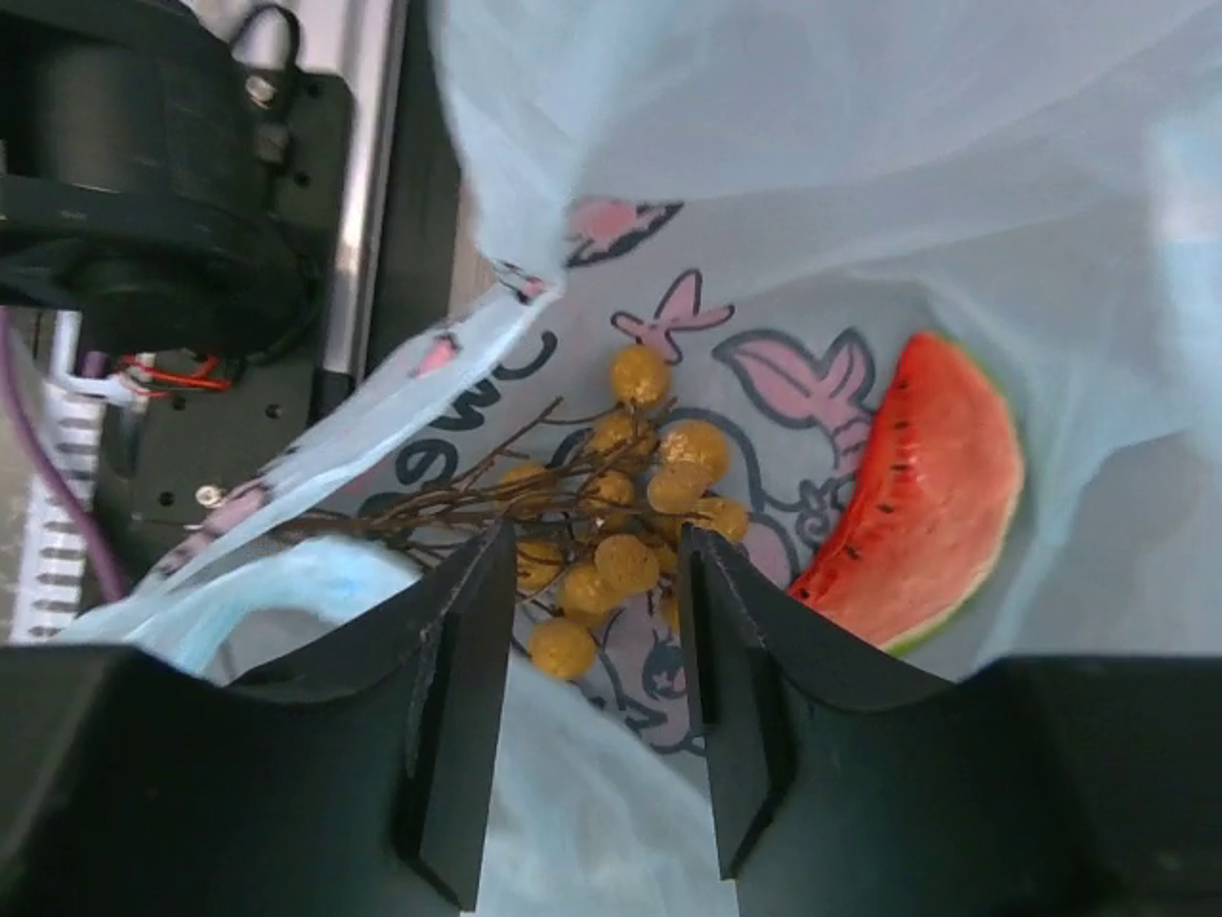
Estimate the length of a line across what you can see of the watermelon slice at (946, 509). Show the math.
Real span: about 6.1 cm
Opposite edges: (857, 467), (1004, 537)
Span in the image = sqrt((1004 - 857)^2 + (537 - 467)^2) = 163 px
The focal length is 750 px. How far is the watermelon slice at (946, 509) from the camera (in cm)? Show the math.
Depth = focal length * real span / span in the image = 750 * 6.1 / 163 = 28.1 cm
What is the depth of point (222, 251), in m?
0.199
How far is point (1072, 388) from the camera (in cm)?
31.5
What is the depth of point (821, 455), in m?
0.313
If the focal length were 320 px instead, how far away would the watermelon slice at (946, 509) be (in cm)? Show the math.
Depth = focal length * real span / span in the image = 320 * 6.1 / 163 = 12.0 cm
